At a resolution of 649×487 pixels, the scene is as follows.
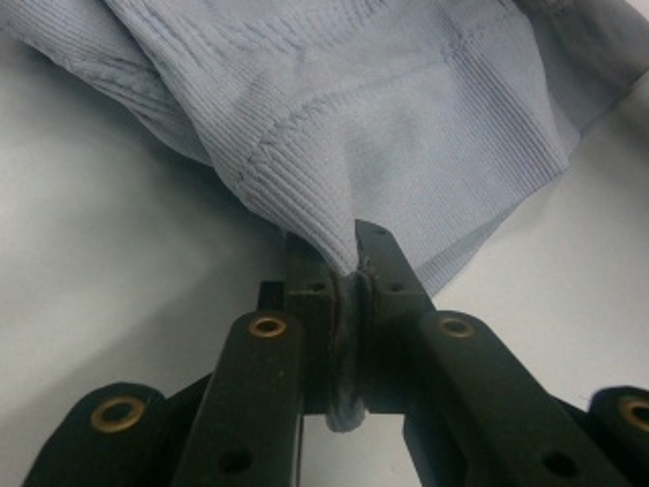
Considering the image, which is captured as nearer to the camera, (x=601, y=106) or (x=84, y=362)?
(x=84, y=362)

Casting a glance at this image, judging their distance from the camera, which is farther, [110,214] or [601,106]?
[601,106]

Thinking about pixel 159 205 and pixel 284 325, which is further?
pixel 159 205

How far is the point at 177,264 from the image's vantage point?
0.121 m

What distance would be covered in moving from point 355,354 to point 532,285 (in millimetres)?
102

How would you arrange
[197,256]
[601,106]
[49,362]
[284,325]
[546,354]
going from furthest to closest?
1. [601,106]
2. [546,354]
3. [197,256]
4. [49,362]
5. [284,325]

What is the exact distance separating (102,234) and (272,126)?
58 mm

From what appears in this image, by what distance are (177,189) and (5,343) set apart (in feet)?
0.197

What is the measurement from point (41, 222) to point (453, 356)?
10.8cm

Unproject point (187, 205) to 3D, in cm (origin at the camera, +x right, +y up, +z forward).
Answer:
(-4.1, 1.1, 12.9)

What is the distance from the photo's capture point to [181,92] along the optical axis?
0.097 meters

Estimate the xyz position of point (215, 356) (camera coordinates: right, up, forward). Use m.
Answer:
(-0.029, -0.030, 0.115)

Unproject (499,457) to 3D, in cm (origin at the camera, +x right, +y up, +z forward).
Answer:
(1.9, -2.3, 4.9)

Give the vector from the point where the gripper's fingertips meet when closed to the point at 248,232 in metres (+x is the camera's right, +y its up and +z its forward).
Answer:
(-0.025, 0.011, 0.019)

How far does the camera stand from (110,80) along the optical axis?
4.06 inches

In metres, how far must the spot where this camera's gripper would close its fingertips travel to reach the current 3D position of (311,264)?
0.023

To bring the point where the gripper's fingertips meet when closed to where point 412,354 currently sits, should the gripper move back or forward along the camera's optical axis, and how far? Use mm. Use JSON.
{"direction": "back", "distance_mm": 39}

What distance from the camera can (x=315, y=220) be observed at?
9.4 cm

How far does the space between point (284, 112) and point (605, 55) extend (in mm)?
219

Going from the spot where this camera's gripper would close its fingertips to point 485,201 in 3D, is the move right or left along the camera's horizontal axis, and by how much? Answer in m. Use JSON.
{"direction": "right", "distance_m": 0.058}

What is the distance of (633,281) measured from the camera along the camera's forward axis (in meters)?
0.184

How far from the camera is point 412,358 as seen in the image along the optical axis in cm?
7.5

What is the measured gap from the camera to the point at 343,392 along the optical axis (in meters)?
0.089

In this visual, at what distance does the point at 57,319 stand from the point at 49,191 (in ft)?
0.120

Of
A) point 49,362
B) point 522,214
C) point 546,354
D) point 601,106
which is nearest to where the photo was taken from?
point 49,362

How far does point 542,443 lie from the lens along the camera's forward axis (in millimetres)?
51

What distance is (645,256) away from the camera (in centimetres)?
19.3
